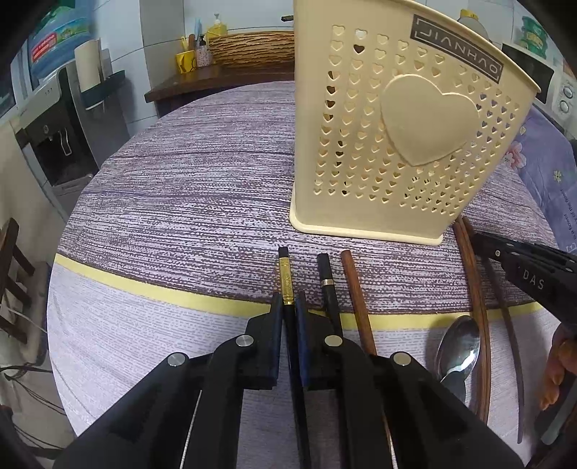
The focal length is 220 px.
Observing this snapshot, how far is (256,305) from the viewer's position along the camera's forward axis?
12.8cm

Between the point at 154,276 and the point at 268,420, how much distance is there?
11.9 centimetres

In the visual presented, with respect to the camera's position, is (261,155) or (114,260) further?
(261,155)

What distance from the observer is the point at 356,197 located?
0.132 m

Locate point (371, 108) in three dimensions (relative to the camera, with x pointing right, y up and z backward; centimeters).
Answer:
(3.7, 6.0, -8.2)

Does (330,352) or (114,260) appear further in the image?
(114,260)

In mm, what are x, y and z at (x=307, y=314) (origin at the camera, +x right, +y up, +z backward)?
(8, -32, -96)

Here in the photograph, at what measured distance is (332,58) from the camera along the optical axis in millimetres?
65

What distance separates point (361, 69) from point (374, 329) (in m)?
0.137

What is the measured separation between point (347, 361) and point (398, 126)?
10.3 centimetres

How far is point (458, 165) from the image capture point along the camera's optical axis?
0.315 ft

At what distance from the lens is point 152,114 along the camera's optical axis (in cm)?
62.4

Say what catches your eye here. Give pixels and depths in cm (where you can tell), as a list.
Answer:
- tablecloth [180, 217]: 16.6 cm
- gold band [287, 285]
- single brown chopstick [355, 292]: 12.9 cm
- silver ring [328, 282]

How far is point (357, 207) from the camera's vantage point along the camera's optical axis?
0.458 ft

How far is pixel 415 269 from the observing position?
144mm

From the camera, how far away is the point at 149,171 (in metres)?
0.206

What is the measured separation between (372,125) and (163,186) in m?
0.192

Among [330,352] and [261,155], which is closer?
[330,352]
